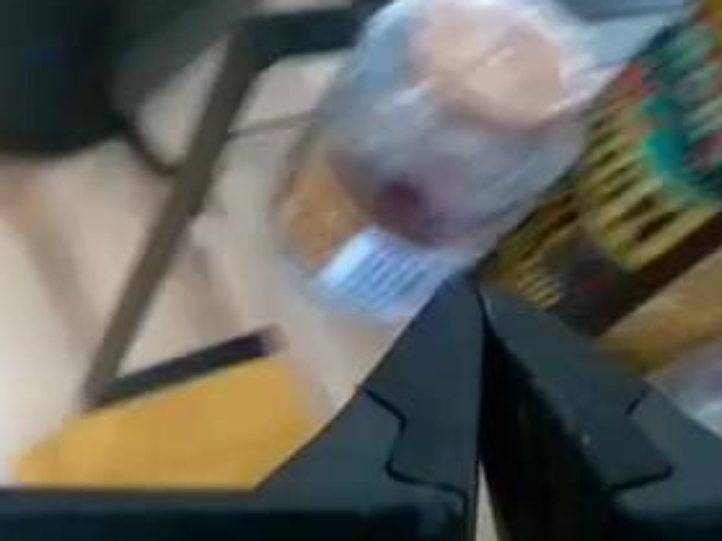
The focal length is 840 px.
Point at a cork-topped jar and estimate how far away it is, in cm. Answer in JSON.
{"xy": [441, 138], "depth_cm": 12.6}
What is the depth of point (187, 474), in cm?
26.5
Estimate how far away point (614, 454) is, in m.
0.06
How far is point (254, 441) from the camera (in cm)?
28.0
